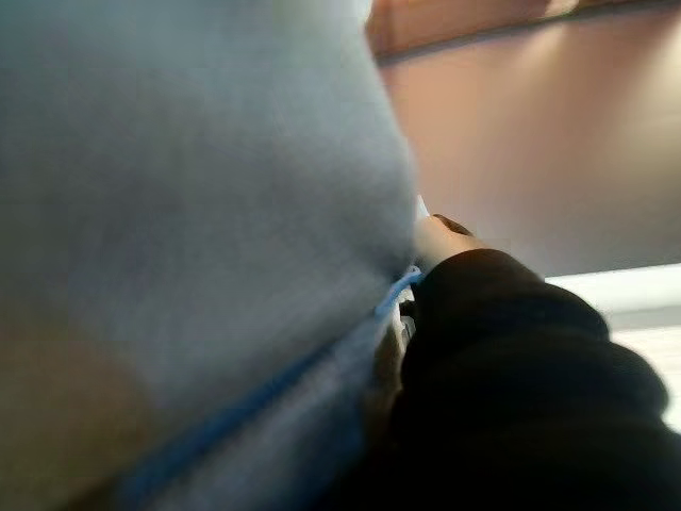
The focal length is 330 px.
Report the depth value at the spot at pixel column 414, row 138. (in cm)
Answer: Estimated at 85.6 cm.
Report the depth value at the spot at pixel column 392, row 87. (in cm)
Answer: Estimated at 89.6 cm.
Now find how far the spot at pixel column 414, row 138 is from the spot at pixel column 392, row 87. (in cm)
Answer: It comes to 16.7 cm.
